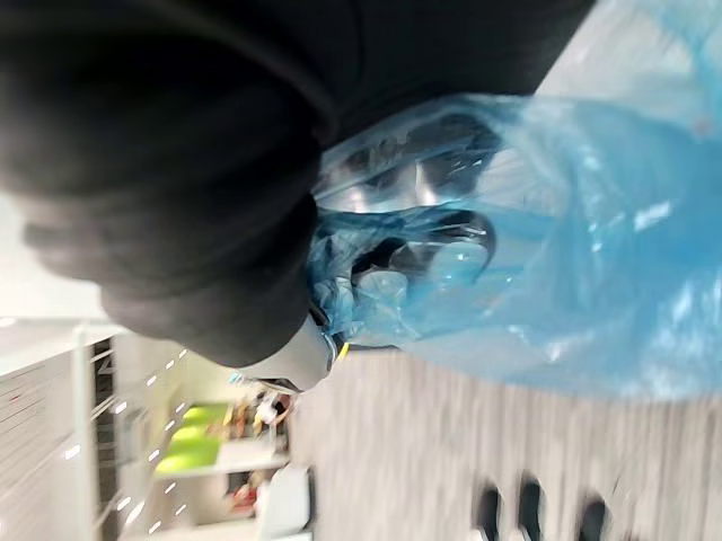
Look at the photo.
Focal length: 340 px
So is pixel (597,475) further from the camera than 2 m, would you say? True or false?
False

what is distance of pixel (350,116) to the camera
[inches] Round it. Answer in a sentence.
In camera coordinates, pixel (350,116) has a depth of 3 in.

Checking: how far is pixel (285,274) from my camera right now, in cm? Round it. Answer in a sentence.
Pixel (285,274) lies at roughly 7 cm from the camera.

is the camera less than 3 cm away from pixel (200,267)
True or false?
False

